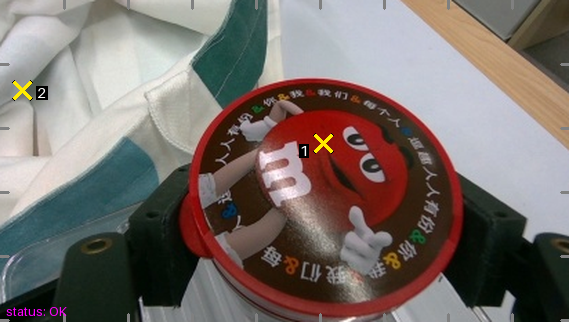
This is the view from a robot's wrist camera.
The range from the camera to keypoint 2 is 22.7 cm.
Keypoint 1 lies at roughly 8.2 cm from the camera.
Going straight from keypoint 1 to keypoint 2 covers 26.0 cm.
